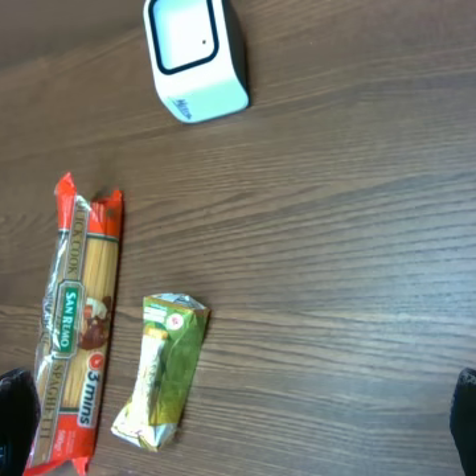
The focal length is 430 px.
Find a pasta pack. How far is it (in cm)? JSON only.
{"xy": [70, 362], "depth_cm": 42.9}
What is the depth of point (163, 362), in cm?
38.0
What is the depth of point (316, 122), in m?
0.430
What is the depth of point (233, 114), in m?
0.474
